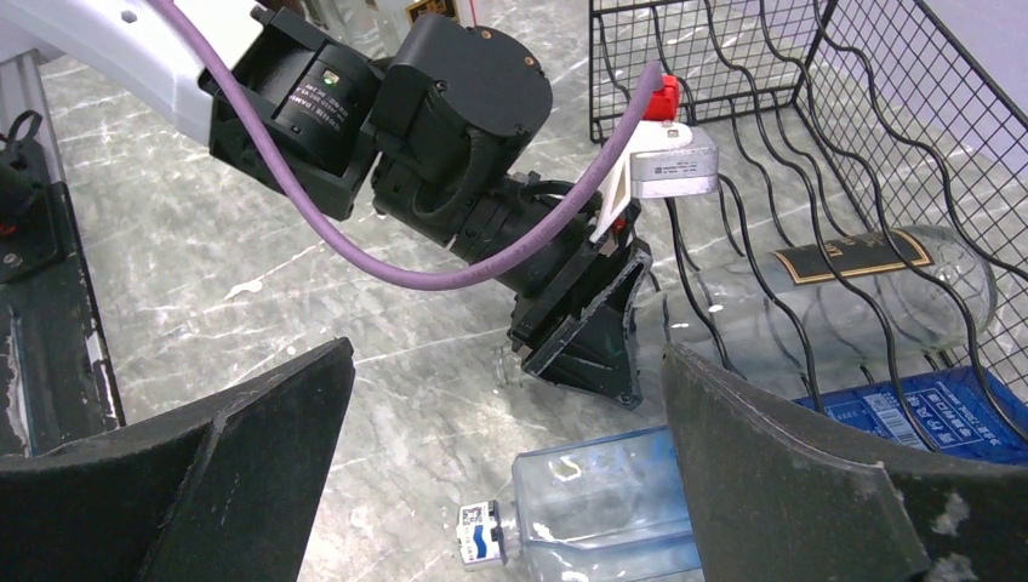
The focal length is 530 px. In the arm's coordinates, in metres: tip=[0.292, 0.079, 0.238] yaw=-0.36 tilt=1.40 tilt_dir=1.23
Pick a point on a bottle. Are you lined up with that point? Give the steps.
Bottle: pixel (594, 524)
Going straight down, the gripper lands at: (543, 470)
Offset right in the image ≈ 0.026 m
Offset up in the image ≈ -0.029 m
Image right, in the arm's axes = (cos(yaw), sin(yaw)) = (cos(-0.36), sin(-0.36)) = (0.936, -0.352)
Image up, in the arm's axes = (-sin(yaw), cos(yaw)) = (0.352, 0.936)
Move = offset right × image right + offset up × image up = 0.026 × (0.936, -0.352) + (-0.029) × (0.352, 0.936) = (0.014, -0.036) m
Goal = tip + move = (0.292, 0.079) + (0.014, -0.036) = (0.306, 0.043) m
Distance to move = √(0.014² + (-0.036)²) = 0.039 m
Lined up (within 0.02 m)? 0.039 ≥ 0.02, so no
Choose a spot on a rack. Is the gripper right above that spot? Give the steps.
Rack: pixel (847, 152)
Going straight down, the gripper lands at: (543, 470)
Offset right in the image ≈ 0.261 m
Offset up in the image ≈ 0.267 m
Image right, in the arm's axes = (cos(yaw), sin(yaw)) = (cos(-0.36), sin(-0.36)) = (0.936, -0.352)
Image up, in the arm's axes = (-sin(yaw), cos(yaw)) = (0.352, 0.936)
Move = offset right × image right + offset up × image up = 0.261 × (0.936, -0.352) + 0.267 × (0.352, 0.936) = (0.338, 0.158) m
Goal = tip + move = (0.292, 0.079) + (0.338, 0.158) = (0.630, 0.237) m
Distance to move = √(0.338² + 0.158²) = 0.373 m
Lined up (within 0.02 m)? 0.373 ≥ 0.02, so no
